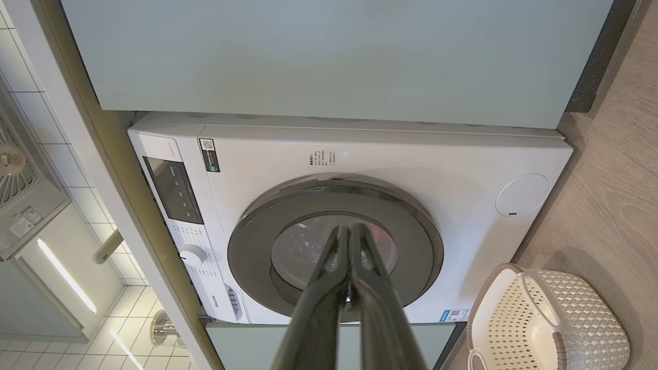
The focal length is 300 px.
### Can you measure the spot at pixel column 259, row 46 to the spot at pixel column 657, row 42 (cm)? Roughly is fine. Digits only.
61

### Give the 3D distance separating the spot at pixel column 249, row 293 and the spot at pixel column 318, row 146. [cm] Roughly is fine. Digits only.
42

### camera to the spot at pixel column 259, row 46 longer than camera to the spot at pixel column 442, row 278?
No.

